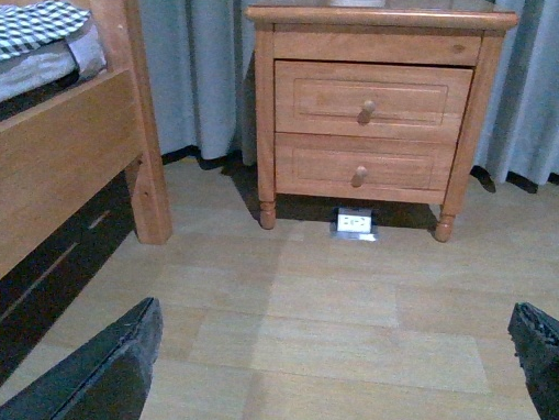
(1) Locate the black-and-white checked sheet with one point. Answer none if you can't see it.
Solution: (10, 32)
(2) The point at (392, 277): less than 200cm from camera?
Solution: yes
(3) Is the point at (382, 416) nearer the camera than the point at (286, 253), or is it the reverse?
Solution: the point at (382, 416)
